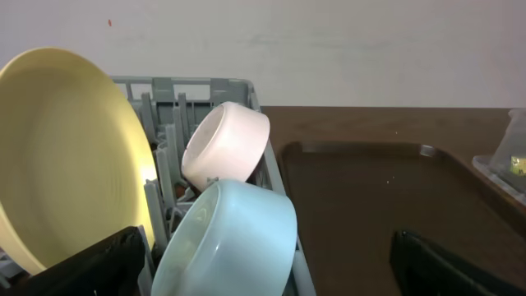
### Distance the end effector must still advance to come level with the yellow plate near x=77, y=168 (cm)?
roughly 12.7 cm

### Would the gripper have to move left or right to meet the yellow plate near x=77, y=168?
left

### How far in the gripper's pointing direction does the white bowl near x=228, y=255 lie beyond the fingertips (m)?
roughly 0.039 m

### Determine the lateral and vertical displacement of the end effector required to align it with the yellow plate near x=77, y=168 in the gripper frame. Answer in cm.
left: 16.2 cm and down: 4.4 cm

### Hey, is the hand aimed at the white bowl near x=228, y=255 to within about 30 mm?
no

